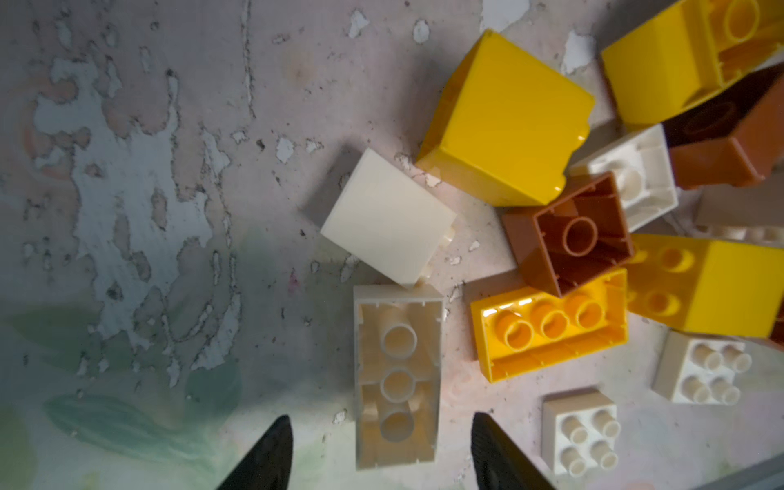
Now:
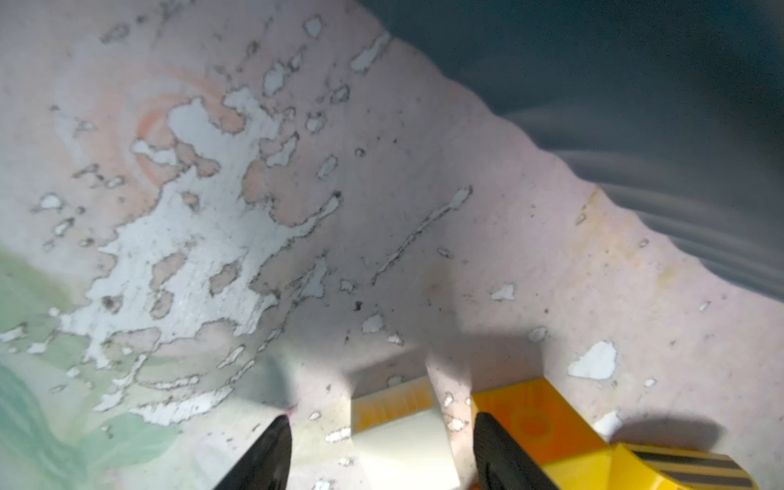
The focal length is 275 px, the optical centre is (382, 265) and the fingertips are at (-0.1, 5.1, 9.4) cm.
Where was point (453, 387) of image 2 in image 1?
[397, 145]
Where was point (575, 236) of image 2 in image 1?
out of view
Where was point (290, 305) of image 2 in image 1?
[216, 189]
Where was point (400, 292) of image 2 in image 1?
[280, 104]
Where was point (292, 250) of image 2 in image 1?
[180, 144]
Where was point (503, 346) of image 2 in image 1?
[401, 70]
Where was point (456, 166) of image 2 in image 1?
out of view
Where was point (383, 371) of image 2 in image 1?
[329, 181]
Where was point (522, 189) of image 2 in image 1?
out of view
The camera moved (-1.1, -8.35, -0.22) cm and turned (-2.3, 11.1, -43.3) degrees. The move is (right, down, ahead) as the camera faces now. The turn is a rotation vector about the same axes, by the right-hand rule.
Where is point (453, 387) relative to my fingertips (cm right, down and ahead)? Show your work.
Same point in image 1: (397, 145)
Lens distortion: small
With the camera's turn undone = (397, 145) rotated by (2.3, -11.1, 43.3) degrees = (430, 159)
Disparity in y = 159 - 387 = -228 px
Pixels from centre = 159 - 265 = -106 px
Depth = (focal length × move down - pixels from centre × move ahead) / disparity = (275 × (-8.35) - (-106) × (-0.22)) / (-228) = (-2296.25 - 23.32) / (-228) = -2319.57 / (-228) = 10.2 cm
Right of the camera ≈ 2.6 cm
Down from the camera ≈ 4.2 cm
From the fingertips = (right, down, depth) - fingertips = (2.6, 4.2, 10.2) - (-0.1, 5.1, 9.4) = (2.7, -0.9, 0.8) cm
Between the fingers? maybe
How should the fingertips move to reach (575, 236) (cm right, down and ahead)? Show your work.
Same point in image 1: out of view, so can't triangulate
Estimated depth ≈ 9.4 cm
Right of the camera = (x - centre x) × depth / focal length = (575 - 382) × 9.4 / 275 = 6.6 cm
Down from the camera = (y - centre y) × depth / focal length = (236 - 265) × 9.4 / 275 = -1.0 cm
From the fingertips = (right, down, depth) - fingertips = (6.6, -1.0, 9.4) - (-0.1, 5.1, 9.4) = (6.7, -6.1, 0.0) cm
Between the fingers? no
